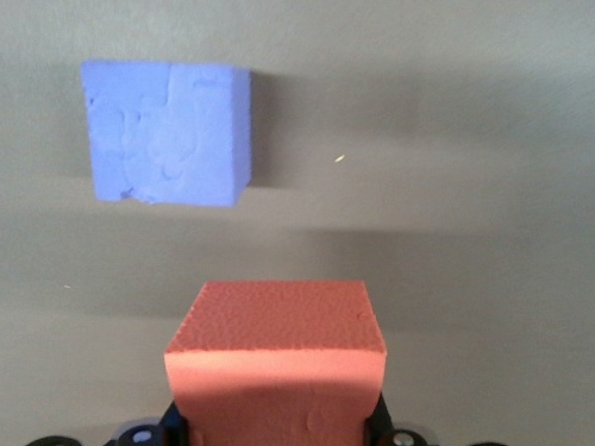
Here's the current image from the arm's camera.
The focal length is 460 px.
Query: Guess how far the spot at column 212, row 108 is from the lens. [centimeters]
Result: I'd say 18.1 centimeters.
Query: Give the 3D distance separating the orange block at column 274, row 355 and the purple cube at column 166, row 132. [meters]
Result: 0.109 meters or so.
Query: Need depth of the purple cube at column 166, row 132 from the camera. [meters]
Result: Close to 0.185 meters.
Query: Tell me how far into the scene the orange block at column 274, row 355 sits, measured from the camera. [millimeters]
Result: I'd say 115 millimeters.
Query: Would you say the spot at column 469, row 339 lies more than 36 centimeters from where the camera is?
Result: No.
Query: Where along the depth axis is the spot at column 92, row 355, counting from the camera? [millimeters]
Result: The depth is 291 millimeters.
